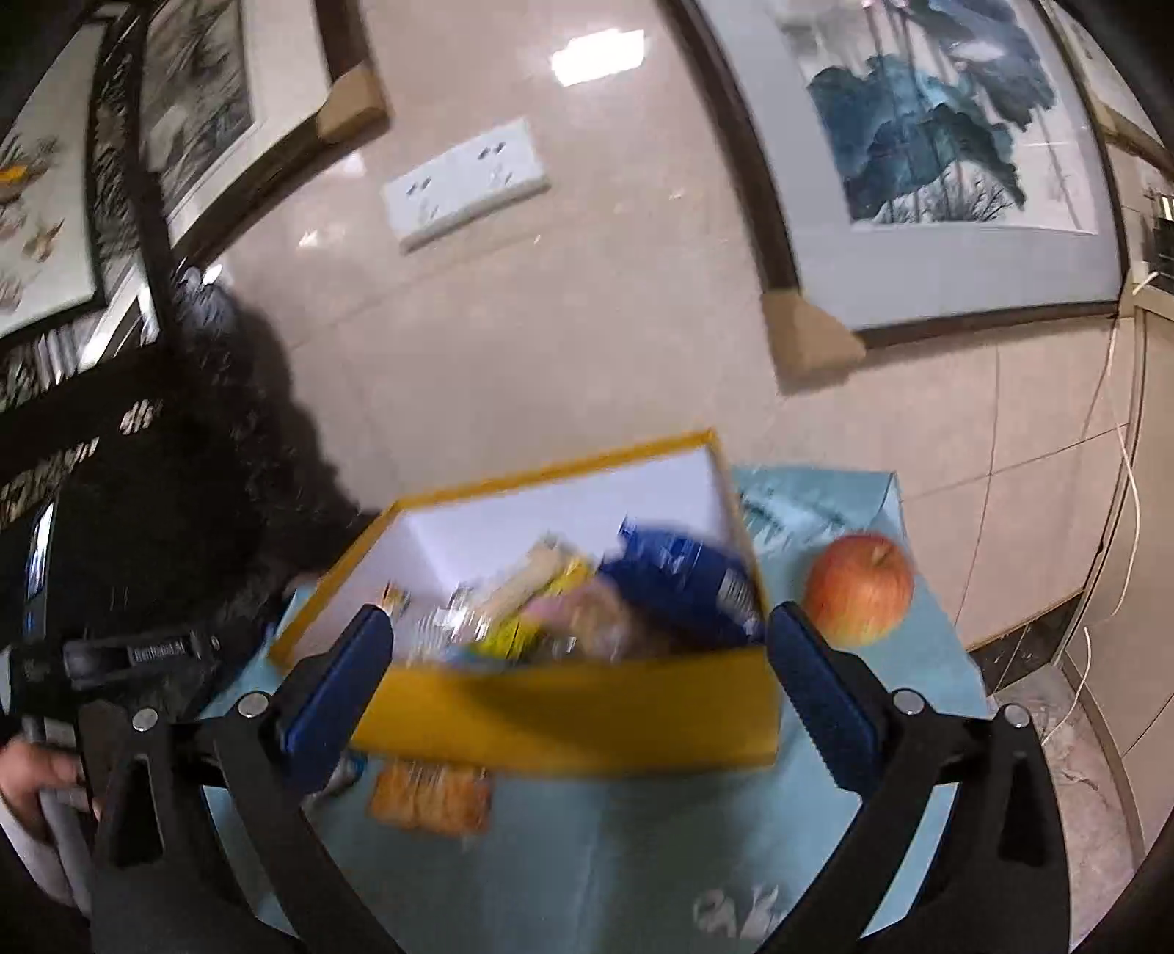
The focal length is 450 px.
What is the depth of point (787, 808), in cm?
17.7
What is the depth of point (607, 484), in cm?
38.2
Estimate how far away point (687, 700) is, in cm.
17.3
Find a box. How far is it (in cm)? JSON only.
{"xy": [703, 710], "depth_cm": 17.6}
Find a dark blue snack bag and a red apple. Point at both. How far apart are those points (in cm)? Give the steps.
Dark blue snack bag: pixel (687, 584), depth ≈ 20.5 cm
Red apple: pixel (858, 594), depth ≈ 22.6 cm
Difference across the image ≈ 11.6 cm
Depth difference = 22.6 - 20.5 = 2.1 cm
Straight-line distance = sqrt(difference across the image^2 + depth difference^2) = sqrt(11.6^2 + 2.1^2) = 11.8 cm
